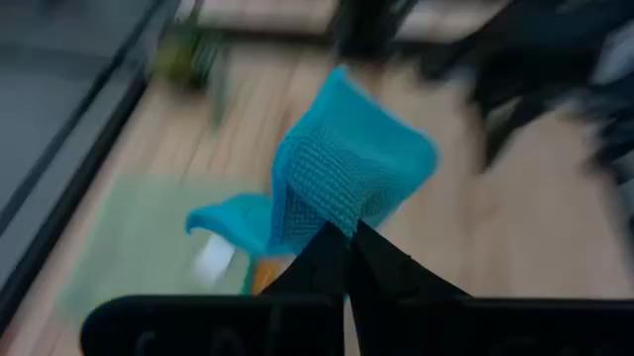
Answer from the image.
[request] Range to the point at (19, 69) (m)?
[reply] 1.734 m
[request] Tell me the depth offset from the point at (585, 71) to the point at (207, 111). Use m.
[reply] 0.263 m
[request] 1 m — is the point at (586, 156) closer than that to the camera?
[reply] yes
[request] What is the Euclidean distance between the point at (305, 46) and the point at (19, 69) (m)?
[reply] 2.013 m
[request] depth of the point at (475, 198)
Use m.
[reply] 0.428 m
[request] How far off is the point at (207, 111) from the point at (585, 71) (m)?
[reply] 0.470 m
[request] Camera distance of the point at (121, 26) (m)?
[reply] 1.904 m
[request] The point at (475, 198) and the point at (586, 156): distance (m)?
[reply] 0.187 m
